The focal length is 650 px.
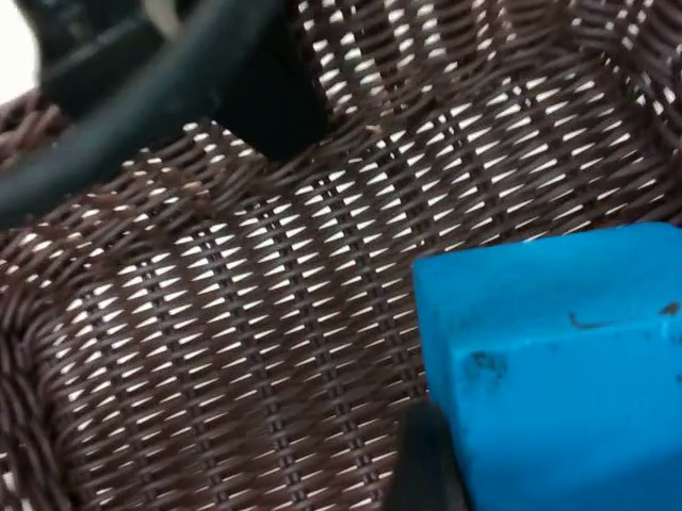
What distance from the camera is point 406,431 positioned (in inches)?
4.09

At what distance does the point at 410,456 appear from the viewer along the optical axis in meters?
0.095

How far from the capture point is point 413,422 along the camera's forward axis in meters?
0.107

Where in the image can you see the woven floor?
[214, 319]

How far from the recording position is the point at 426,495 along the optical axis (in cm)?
8.4

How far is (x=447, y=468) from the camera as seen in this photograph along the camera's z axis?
0.300ft
